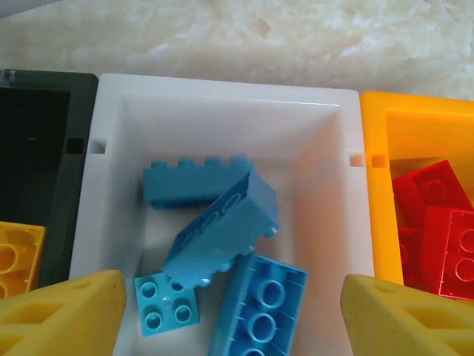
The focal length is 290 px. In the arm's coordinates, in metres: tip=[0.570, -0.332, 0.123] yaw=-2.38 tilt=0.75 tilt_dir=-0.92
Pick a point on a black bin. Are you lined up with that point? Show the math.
Black bin: pixel (44, 133)
Going straight down, the gripper lands at: (218, 277)
Error right in the picture ≈ -0.107 m
Error up in the picture ≈ 0.080 m
Picture right, in the arm's axes = (cos(yaw), sin(yaw)) = (cos(-2.38), sin(-2.38)) = (-0.724, -0.690)
Picture up, in the arm's axes = (-sin(yaw), cos(yaw)) = (0.690, -0.724)
Move = error right × picture right + error up × picture up = -0.107 × (-0.724, -0.690) + 0.080 × (0.690, -0.724) = (0.133, 0.016) m
New position = tip + move = (0.570, -0.332) + (0.133, 0.016) = (0.703, -0.316) m
Length of the move = √(0.133² + 0.016²) = 0.134 m
Lined up (within 0.02 m)? 0.134 ≥ 0.02, so no
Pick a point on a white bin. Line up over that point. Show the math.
White bin: pixel (222, 111)
Going straight down, the gripper lands at: (218, 277)
Error right in the picture ≈ -0.003 m
Error up in the picture ≈ 0.078 m
Picture right, in the arm's axes = (cos(yaw), sin(yaw)) = (cos(-2.38), sin(-2.38)) = (-0.724, -0.690)
Picture up, in the arm's axes = (-sin(yaw), cos(yaw)) = (0.690, -0.724)
Move = error right × picture right + error up × picture up = -0.003 × (-0.724, -0.690) + 0.078 × (0.690, -0.724) = (0.056, -0.054) m
New position = tip + move = (0.570, -0.332) + (0.056, -0.054) = (0.626, -0.386) m
Length of the move = √(0.056² + (-0.054)²) = 0.078 m
Already lined up (within 0.02 m)? 0.078 ≥ 0.02, so no
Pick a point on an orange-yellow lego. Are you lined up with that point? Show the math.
Orange-yellow lego: pixel (16, 259)
Going straight down, the gripper lands at: (218, 277)
Error right in the picture ≈ -0.094 m
Error up in the picture ≈ 0.008 m
Picture right, in the arm's axes = (cos(yaw), sin(yaw)) = (cos(-2.38), sin(-2.38)) = (-0.724, -0.690)
Picture up, in the arm's axes = (-sin(yaw), cos(yaw)) = (0.690, -0.724)
Move = error right × picture right + error up × picture up = -0.094 × (-0.724, -0.690) + 0.008 × (0.690, -0.724) = (0.074, 0.059) m
New position = tip + move = (0.570, -0.332) + (0.074, 0.059) = (0.644, -0.273) m
Length of the move = √(0.074² + 0.059²) = 0.095 m
Lined up (within 0.02 m)? 0.095 ≥ 0.02, so no
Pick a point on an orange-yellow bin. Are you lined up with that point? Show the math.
Orange-yellow bin: pixel (415, 126)
Going straight down, the gripper lands at: (218, 277)
Error right in the picture ≈ 0.099 m
Error up in the picture ≈ 0.077 m
Picture right, in the arm's axes = (cos(yaw), sin(yaw)) = (cos(-2.38), sin(-2.38)) = (-0.724, -0.690)
Picture up, in the arm's axes = (-sin(yaw), cos(yaw)) = (0.690, -0.724)
Move = error right × picture right + error up × picture up = 0.099 × (-0.724, -0.690) + 0.077 × (0.690, -0.724) = (-0.019, -0.124) m
New position = tip + move = (0.570, -0.332) + (-0.019, -0.124) = (0.551, -0.456) m
Length of the move = √((-0.019)² + (-0.124)²) = 0.125 m
Lined up (within 0.02 m)? 0.125 ≥ 0.02, so no
